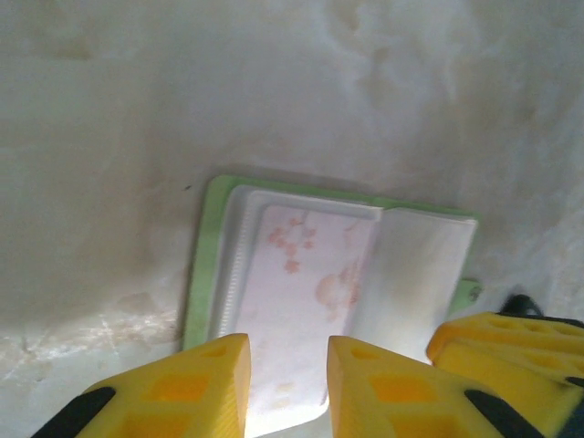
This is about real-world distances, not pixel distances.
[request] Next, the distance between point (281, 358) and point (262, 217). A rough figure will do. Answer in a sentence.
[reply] From point (281, 358) to point (262, 217) it is 0.06 m.
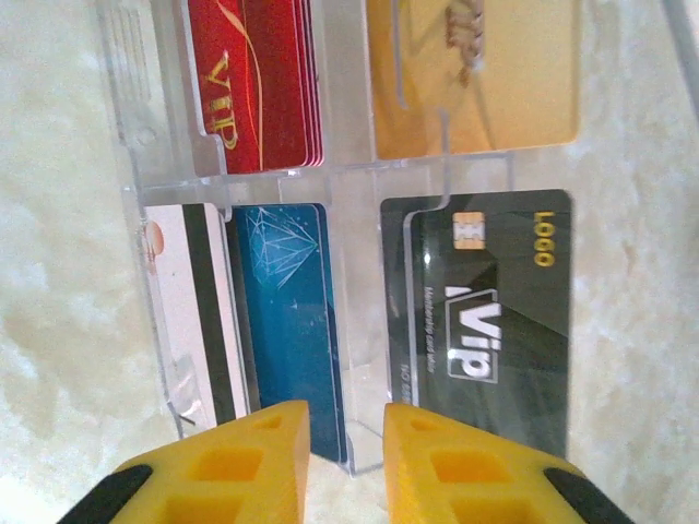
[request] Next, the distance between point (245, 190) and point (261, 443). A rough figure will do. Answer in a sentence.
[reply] From point (245, 190) to point (261, 443) it is 0.13 m.
